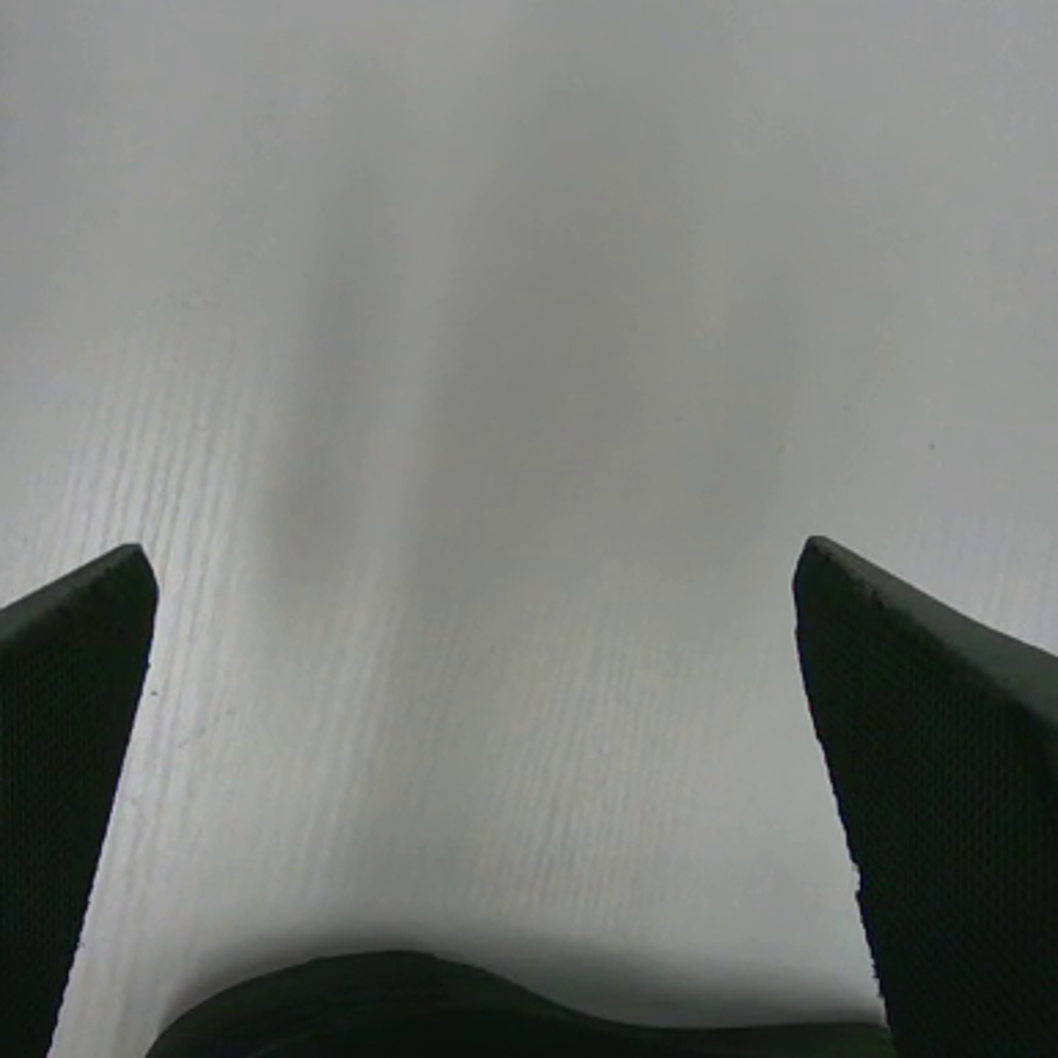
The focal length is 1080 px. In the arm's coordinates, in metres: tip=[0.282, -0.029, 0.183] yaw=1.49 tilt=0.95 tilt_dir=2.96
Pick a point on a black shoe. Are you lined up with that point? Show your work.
Black shoe: pixel (380, 1018)
Spot straight below the gripper: (387, 530)
Gap right in the picture ~ -0.002 m
Gap up in the picture ~ -0.131 m
Picture right, in the arm's axes = (cos(yaw), sin(yaw)) = (cos(1.49), sin(1.49)) = (0.081, 0.997)
Picture up, in the arm's axes = (-sin(yaw), cos(yaw)) = (-0.997, 0.081)
Move = gap right * picture right + gap up * picture up = -0.002 * (0.081, 0.997) + (-0.131) * (-0.997, 0.081) = (0.130, -0.013) m
Goal = tip + move = (0.282, -0.029) + (0.130, -0.013) = (0.412, -0.042) m
Length of the move = sqrt(0.130**2 + (-0.013)**2) = 0.131 m
Lined up (within 0.02 m)? 0.131 >= 0.02, so no
